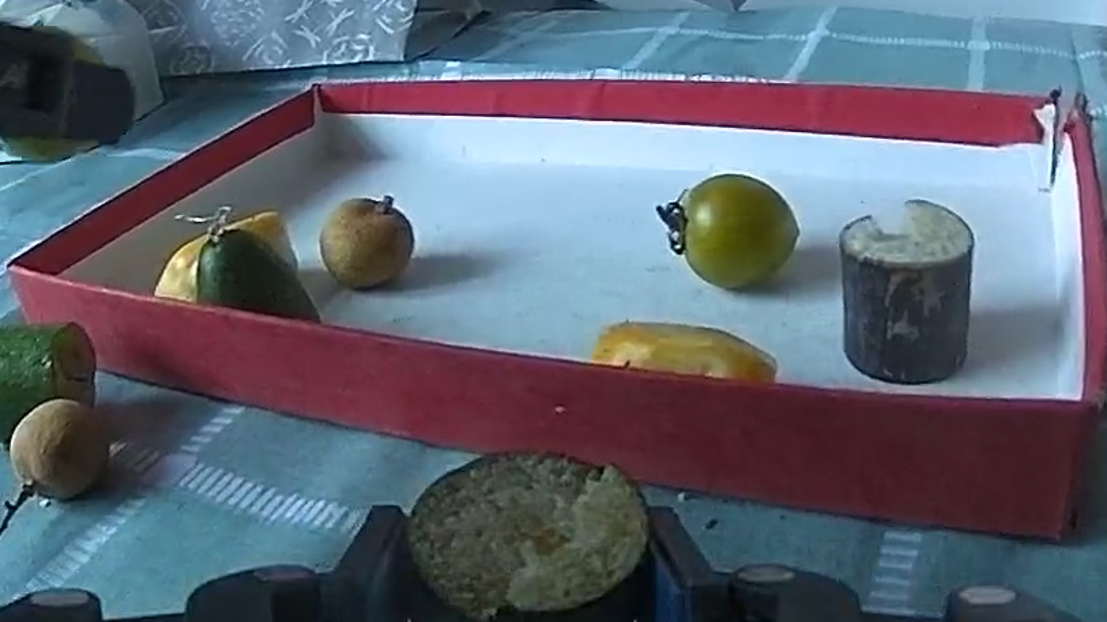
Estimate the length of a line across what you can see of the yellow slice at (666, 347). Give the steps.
Physical span ≈ 4.1 cm
Edges: (597, 339), (772, 360)
Span in the image = √((772 - 597)² + (360 - 339)²) = 176 px
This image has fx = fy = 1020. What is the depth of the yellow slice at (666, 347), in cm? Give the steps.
Distance = focal length × physical span / span in the image = 1020 × 4.1 / 176 = 23.8 cm
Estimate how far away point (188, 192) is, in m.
0.384
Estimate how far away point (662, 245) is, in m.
0.330
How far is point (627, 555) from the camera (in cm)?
11.6
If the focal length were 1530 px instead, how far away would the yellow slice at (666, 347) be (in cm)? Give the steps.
Distance = focal length × physical span / span in the image = 1530 × 4.1 / 176 = 35.6 cm
